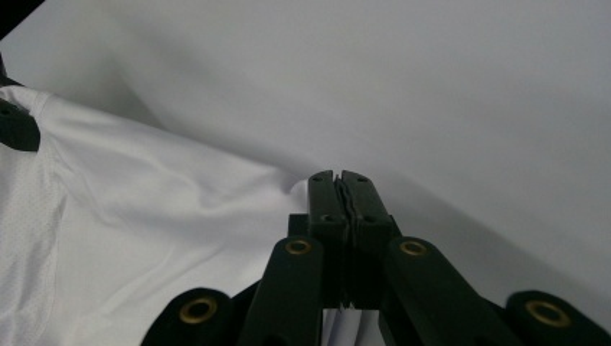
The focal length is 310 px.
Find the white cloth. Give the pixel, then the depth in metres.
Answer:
[144, 238], 0.180 metres

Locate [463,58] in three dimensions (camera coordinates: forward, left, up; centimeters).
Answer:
(15.2, -7.7, 5.6)

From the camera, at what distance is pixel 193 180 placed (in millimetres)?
172

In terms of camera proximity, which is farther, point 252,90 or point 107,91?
point 107,91

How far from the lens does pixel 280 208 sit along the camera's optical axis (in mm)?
149

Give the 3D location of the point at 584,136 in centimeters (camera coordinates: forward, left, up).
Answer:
(11.9, -10.7, 1.4)

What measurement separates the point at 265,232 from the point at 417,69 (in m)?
0.111

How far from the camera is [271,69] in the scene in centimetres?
19.7

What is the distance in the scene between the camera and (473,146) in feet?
0.436

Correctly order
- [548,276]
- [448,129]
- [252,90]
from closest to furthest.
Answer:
[548,276], [448,129], [252,90]

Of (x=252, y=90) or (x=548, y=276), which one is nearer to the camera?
(x=548, y=276)

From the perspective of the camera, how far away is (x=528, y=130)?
0.127 meters

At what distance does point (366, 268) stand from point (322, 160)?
8.6 cm

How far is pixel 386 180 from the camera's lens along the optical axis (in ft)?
0.462

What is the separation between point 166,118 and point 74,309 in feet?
0.430

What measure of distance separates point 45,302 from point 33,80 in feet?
0.835

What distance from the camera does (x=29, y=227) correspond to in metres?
0.206

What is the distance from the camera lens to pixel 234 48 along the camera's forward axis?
22.1 centimetres
